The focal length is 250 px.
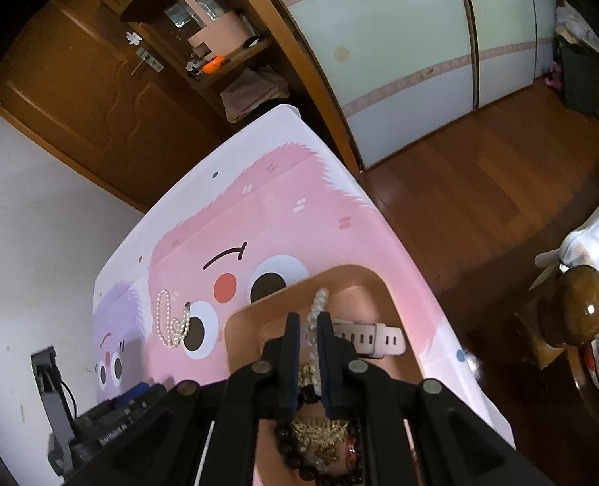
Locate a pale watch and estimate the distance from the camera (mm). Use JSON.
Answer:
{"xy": [369, 337], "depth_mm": 120}

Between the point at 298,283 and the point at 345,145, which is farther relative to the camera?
the point at 345,145

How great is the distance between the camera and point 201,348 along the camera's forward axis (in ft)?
0.770

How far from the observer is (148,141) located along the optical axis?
43.70 inches

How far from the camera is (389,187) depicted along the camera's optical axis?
97.6 cm

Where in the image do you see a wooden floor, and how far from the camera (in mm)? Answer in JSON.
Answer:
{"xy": [465, 189], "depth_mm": 811}

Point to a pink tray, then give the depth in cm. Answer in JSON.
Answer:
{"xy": [247, 323], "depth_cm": 18.8}

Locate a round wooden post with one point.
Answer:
(572, 307)

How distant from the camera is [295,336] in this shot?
0.096 metres

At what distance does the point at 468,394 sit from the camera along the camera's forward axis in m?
0.114

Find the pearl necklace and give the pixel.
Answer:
[171, 320]

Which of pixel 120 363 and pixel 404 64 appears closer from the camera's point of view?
pixel 120 363

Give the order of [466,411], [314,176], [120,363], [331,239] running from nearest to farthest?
[466,411]
[331,239]
[314,176]
[120,363]

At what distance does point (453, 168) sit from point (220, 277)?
1040mm

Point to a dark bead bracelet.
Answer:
(325, 478)

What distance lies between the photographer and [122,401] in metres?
0.188

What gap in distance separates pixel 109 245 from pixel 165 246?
1.112 m

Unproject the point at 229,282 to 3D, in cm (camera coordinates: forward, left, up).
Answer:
(25.4, 7.6, -4.2)

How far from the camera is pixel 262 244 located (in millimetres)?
254

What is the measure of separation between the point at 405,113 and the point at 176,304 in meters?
1.042

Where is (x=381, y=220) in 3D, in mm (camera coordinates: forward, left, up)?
(206, -73, 21)

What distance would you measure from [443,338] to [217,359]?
0.209 m

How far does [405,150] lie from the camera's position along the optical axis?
1.016 m
